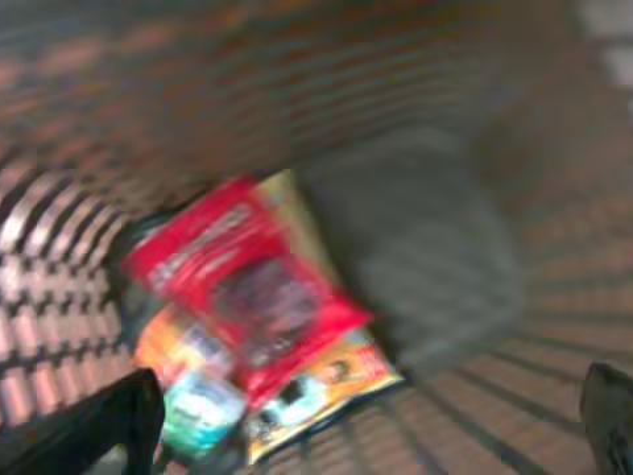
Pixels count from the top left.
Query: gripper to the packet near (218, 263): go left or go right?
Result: The answer is left.
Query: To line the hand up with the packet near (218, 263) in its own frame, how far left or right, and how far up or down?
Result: You'd move 12.3cm left and 9.3cm down.
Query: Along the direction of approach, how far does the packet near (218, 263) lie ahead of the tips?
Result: Approximately 22.2cm.
